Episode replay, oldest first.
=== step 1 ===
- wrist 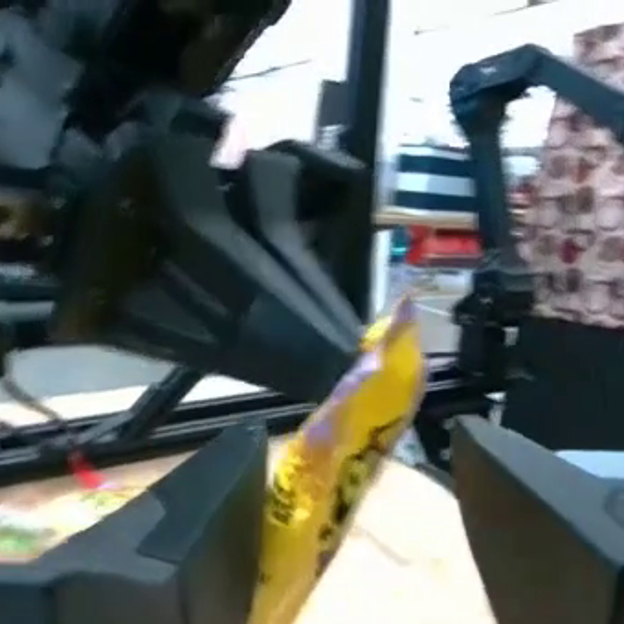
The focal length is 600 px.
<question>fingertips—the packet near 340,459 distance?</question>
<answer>About 0.8 centimeters.</answer>
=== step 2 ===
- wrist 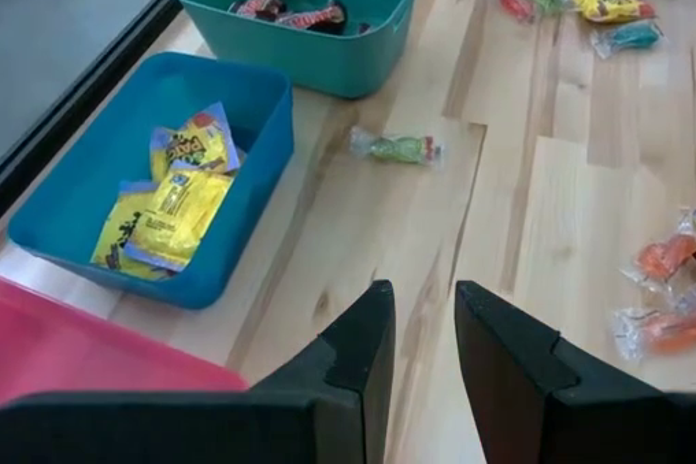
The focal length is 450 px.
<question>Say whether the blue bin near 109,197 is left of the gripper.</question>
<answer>Yes.</answer>
